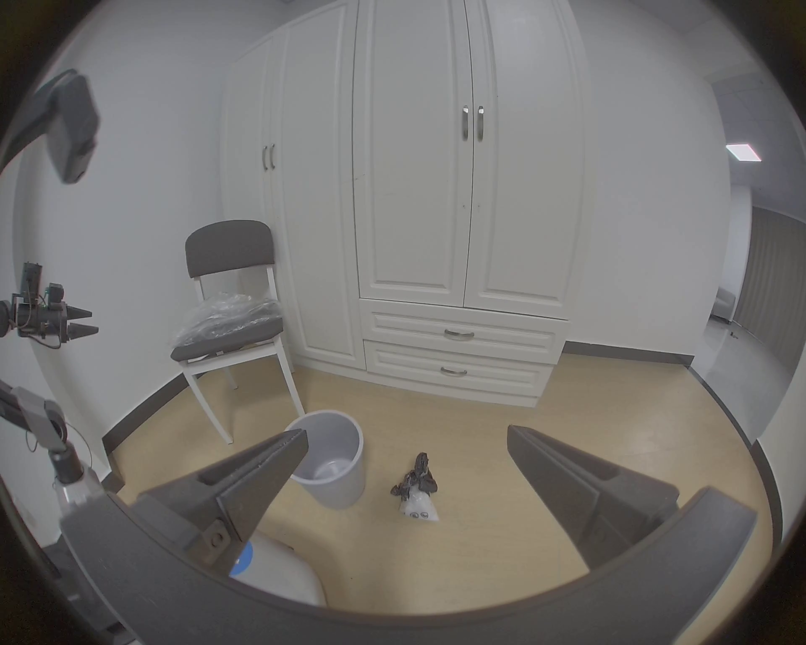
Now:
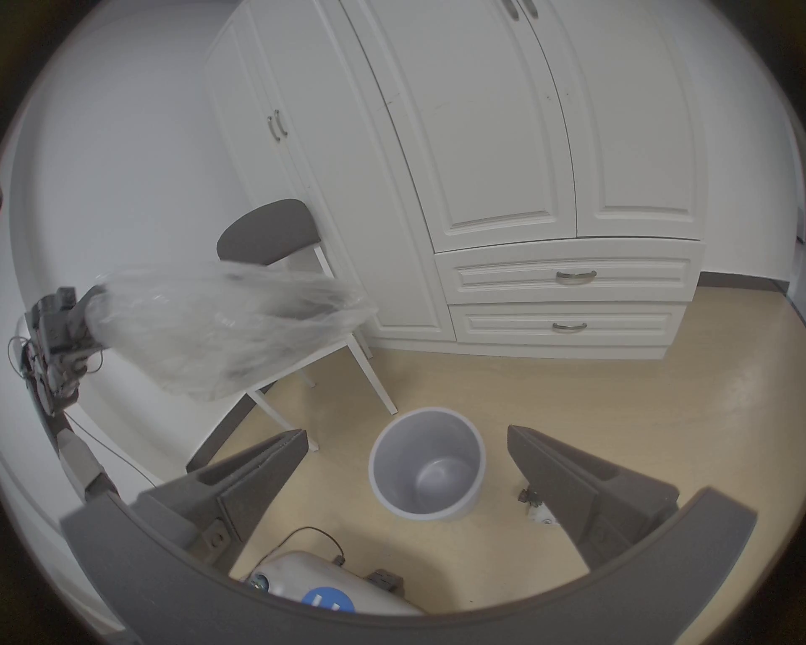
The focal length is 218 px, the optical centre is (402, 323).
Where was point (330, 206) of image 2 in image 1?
[289, 238]
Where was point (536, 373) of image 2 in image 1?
[425, 404]
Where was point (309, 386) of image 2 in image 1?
[232, 387]
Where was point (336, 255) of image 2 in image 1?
[283, 279]
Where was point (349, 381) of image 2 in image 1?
[270, 389]
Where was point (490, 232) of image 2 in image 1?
[401, 292]
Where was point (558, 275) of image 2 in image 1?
[446, 331]
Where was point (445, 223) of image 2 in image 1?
[371, 278]
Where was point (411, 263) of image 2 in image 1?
[341, 301]
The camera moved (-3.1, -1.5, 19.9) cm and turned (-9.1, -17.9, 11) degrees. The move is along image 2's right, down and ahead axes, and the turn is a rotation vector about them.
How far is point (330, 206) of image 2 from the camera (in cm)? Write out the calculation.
Same point in image 1: (289, 238)
Lens distortion: too large to triangulate
Estimated depth ≈ 68.1 cm
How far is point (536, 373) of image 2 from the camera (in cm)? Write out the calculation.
Same point in image 1: (425, 404)
Lens distortion: too large to triangulate
Estimated depth ≈ 68.2 cm
